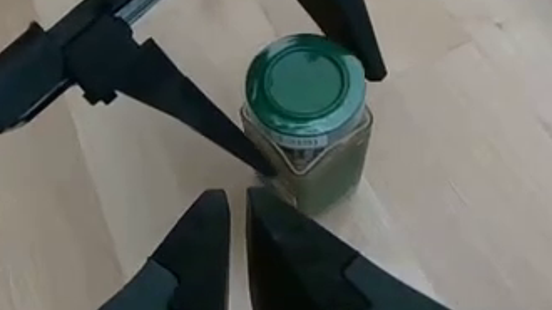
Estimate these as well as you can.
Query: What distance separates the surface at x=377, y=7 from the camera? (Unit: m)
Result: 0.345 m
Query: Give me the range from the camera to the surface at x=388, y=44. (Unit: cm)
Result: 33.5 cm
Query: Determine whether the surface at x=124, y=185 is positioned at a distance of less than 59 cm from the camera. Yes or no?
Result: yes
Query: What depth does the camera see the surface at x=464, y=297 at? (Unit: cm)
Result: 27.8 cm
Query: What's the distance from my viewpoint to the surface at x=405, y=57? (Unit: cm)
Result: 33.0 cm
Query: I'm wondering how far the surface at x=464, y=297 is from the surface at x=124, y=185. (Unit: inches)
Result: 7.2 in
